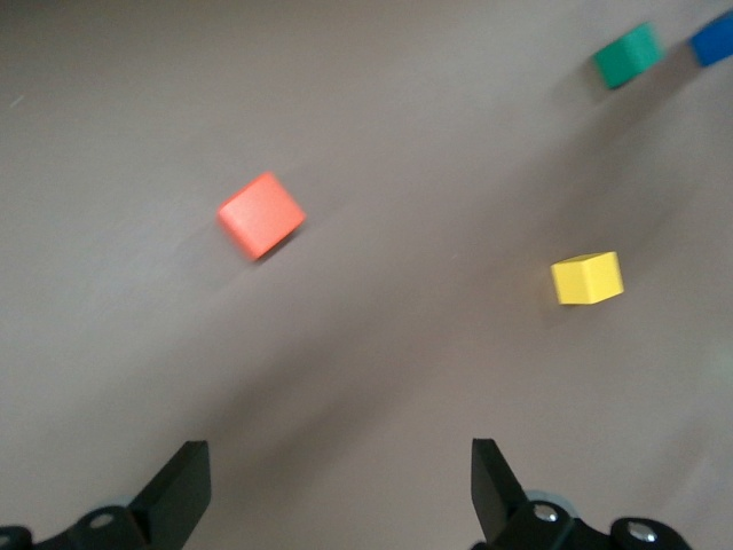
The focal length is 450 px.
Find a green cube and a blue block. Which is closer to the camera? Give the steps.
Green cube: at (637, 50), depth: about 52.2 cm
Blue block: at (711, 45), depth: about 62.3 cm
Depths: 52.2 < 62.3
Answer: green cube
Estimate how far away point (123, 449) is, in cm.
34.5
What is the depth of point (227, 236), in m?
0.38
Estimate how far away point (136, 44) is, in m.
0.36
